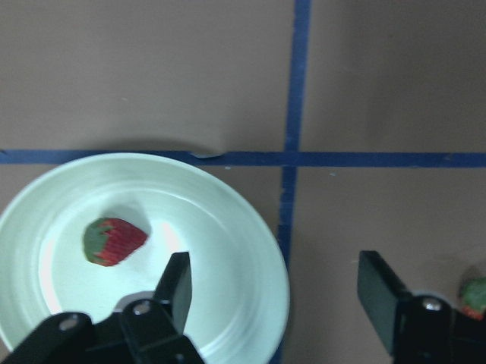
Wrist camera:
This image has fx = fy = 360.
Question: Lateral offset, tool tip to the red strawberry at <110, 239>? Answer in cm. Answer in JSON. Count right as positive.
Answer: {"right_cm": -9.5}

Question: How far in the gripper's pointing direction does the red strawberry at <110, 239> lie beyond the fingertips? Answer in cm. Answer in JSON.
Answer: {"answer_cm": 5.0}

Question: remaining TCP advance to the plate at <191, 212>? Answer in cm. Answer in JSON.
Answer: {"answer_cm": 7.1}

